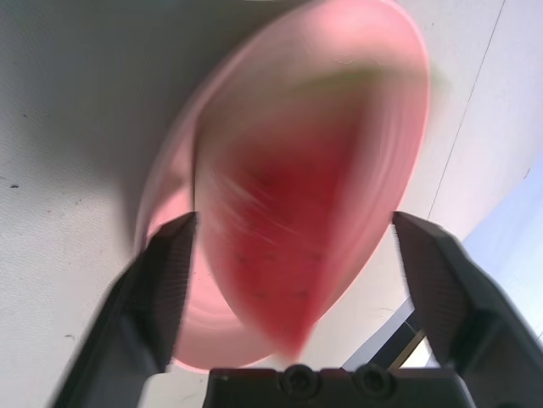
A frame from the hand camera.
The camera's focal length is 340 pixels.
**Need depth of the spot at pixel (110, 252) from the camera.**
0.124 m

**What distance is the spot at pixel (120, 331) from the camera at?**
0.073 m

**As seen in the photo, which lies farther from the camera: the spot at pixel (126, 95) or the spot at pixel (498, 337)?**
the spot at pixel (126, 95)

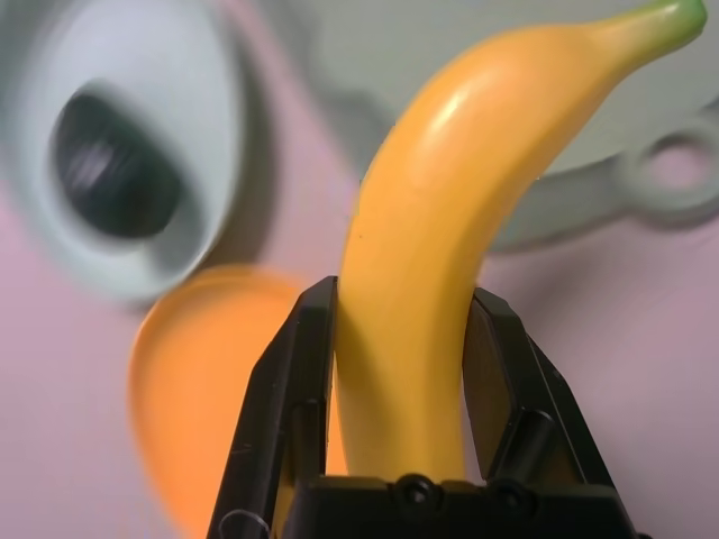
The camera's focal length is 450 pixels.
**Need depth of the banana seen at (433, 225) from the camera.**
0.099 m

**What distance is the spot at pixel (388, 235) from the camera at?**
0.103 m

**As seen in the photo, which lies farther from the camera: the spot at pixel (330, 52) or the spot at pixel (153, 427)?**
the spot at pixel (153, 427)

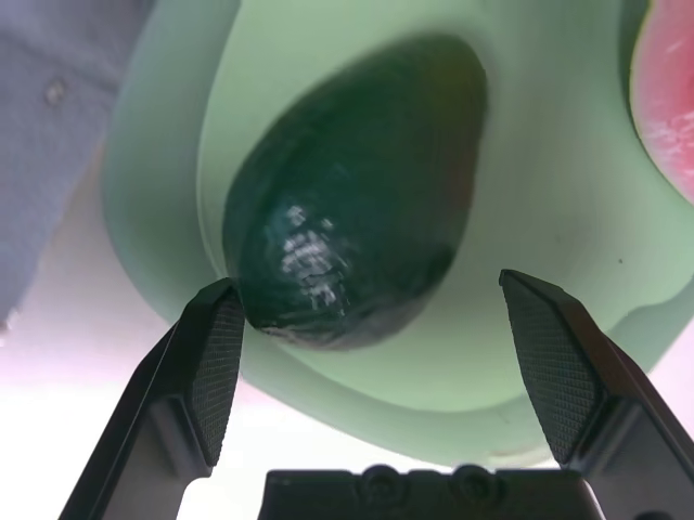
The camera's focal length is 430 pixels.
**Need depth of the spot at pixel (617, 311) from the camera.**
0.161 m

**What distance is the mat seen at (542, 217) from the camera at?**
0.150 m

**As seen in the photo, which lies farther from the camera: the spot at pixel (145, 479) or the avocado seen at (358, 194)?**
the avocado seen at (358, 194)

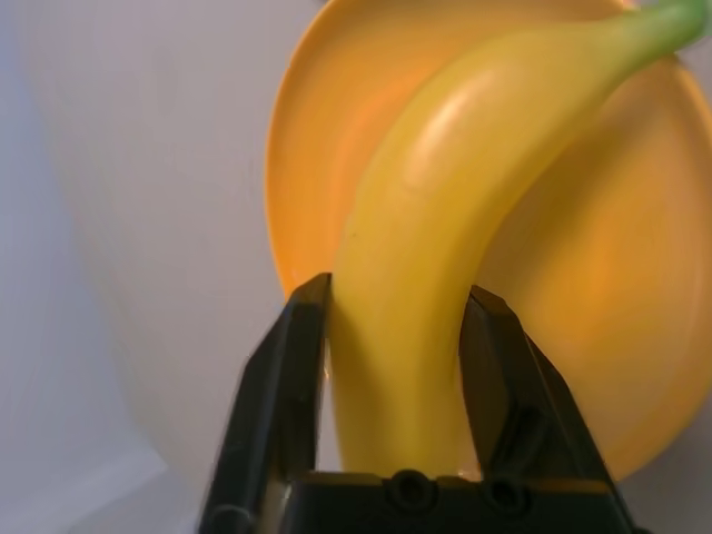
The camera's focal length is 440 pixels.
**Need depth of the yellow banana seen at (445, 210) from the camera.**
0.095 m

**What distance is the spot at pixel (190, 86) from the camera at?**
0.276 m

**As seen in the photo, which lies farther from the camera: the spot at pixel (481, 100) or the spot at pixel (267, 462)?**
the spot at pixel (481, 100)

